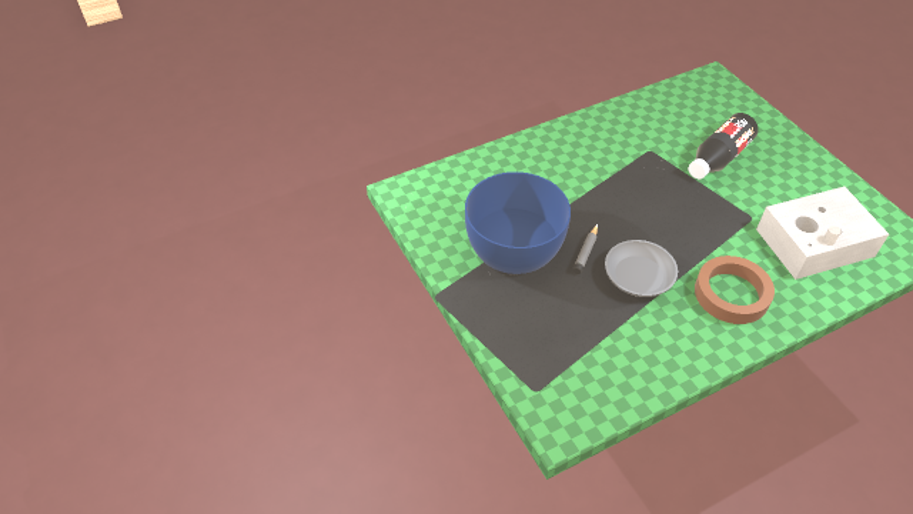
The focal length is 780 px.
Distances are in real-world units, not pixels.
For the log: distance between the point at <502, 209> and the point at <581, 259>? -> 15.5 centimeters
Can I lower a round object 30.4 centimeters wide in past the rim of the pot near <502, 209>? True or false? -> false
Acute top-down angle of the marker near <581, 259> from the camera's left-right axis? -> 66°
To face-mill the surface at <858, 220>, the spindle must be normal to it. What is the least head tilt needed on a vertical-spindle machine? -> 0°
